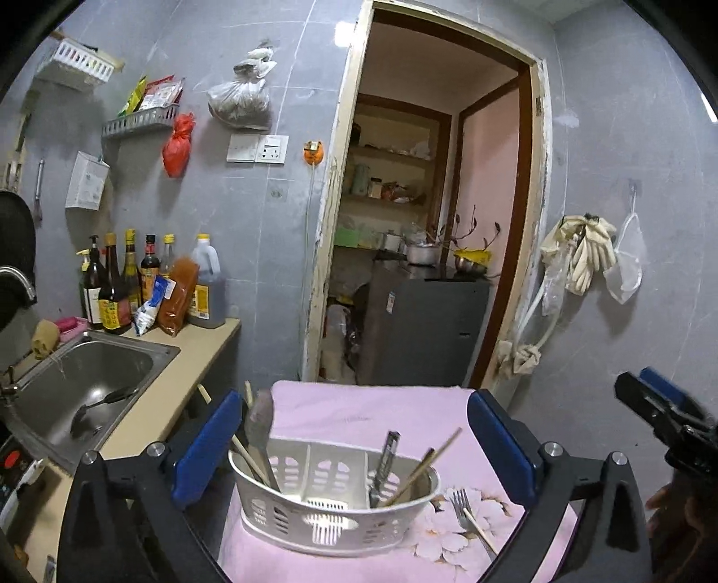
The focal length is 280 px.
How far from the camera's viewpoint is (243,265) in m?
0.74

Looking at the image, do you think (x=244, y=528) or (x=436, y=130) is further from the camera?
(x=436, y=130)

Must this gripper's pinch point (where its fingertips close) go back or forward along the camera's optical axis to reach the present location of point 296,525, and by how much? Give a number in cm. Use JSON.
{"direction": "forward", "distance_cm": 6.2}

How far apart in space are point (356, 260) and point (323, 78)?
1489 mm

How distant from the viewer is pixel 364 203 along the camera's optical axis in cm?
200.2

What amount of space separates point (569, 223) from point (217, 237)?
1.08m

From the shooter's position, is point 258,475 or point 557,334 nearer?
point 258,475

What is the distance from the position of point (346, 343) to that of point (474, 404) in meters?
1.80

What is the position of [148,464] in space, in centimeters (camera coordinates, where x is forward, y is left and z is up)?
(5.3, 5.9, -4.4)

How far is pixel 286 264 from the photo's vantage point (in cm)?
76.3

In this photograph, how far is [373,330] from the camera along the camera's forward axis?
156.3 centimetres

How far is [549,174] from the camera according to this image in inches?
28.55

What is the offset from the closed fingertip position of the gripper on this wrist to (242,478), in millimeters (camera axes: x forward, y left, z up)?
(51, 90, -100)

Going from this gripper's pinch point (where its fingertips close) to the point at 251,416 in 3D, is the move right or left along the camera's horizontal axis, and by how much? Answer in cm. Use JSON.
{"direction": "left", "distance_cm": 8.5}

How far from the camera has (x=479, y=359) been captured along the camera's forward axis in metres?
1.09

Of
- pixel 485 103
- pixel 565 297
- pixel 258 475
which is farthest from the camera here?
pixel 485 103

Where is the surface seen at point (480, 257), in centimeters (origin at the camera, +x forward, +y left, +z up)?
(129.7, -64.5, 28.2)

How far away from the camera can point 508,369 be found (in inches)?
34.04

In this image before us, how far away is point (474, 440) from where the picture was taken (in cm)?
43.8

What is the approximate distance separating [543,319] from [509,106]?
1.18 meters

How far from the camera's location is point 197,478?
0.06 meters

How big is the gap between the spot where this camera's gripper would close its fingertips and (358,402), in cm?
39.1

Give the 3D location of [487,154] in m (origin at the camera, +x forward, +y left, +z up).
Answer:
(1.325, -0.799, 0.949)

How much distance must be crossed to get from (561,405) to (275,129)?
1.25 metres

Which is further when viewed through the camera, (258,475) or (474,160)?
(474,160)

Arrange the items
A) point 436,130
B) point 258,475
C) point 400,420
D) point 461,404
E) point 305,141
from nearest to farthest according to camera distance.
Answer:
point 258,475 < point 400,420 < point 461,404 < point 305,141 < point 436,130

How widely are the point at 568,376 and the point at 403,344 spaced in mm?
761
